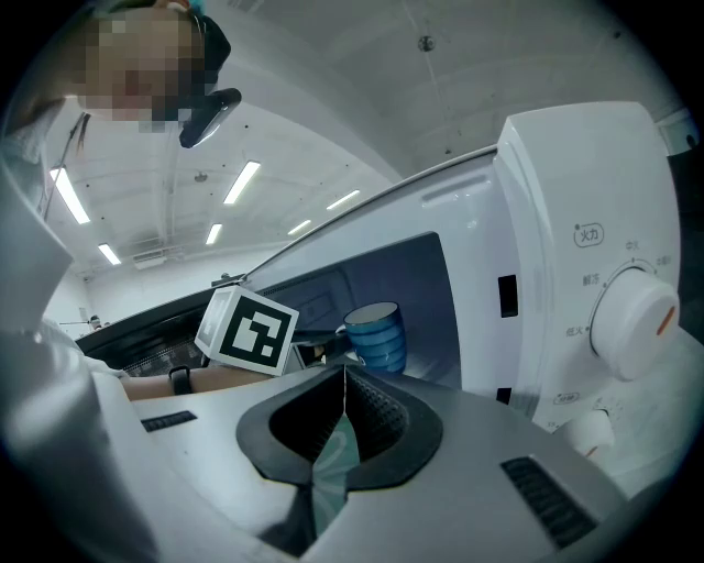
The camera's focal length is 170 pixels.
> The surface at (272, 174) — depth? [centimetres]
326.7 centimetres
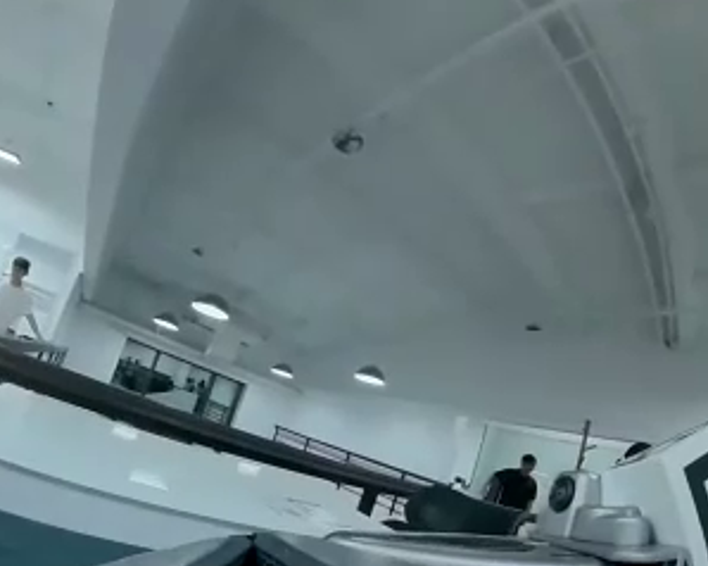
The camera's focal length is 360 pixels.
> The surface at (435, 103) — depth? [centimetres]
265.6 centimetres
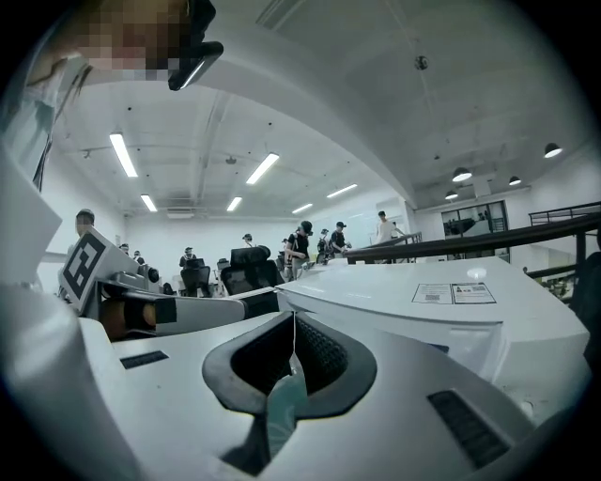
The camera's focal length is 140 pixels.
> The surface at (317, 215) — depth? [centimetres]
584.8 centimetres
